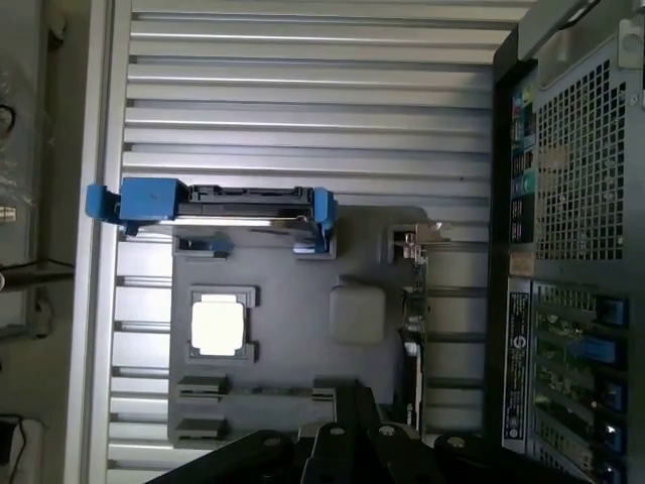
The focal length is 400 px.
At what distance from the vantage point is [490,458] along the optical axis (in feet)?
0.304

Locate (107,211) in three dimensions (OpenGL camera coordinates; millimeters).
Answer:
(-102, 17, -188)

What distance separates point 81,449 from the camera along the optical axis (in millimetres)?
340

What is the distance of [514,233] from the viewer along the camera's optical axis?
31.8 cm

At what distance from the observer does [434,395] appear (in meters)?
0.339

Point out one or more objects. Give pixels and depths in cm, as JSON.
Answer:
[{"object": "grey parts tray", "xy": [293, 324], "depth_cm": 33.6}]

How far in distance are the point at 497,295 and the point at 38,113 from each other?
127.4 cm

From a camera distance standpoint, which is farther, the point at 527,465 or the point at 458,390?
the point at 458,390

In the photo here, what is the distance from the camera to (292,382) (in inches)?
13.14

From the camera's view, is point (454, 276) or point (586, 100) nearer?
point (586, 100)

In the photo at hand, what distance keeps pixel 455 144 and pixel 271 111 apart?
0.165 m

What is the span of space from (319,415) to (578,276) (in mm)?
215

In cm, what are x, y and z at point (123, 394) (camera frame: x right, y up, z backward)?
(-17.3, -12.9, -34.4)

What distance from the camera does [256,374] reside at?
333mm

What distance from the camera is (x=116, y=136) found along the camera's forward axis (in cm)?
35.3

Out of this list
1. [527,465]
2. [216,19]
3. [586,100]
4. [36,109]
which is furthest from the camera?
[36,109]

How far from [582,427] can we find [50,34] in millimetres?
1538

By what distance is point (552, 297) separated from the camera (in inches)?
11.79
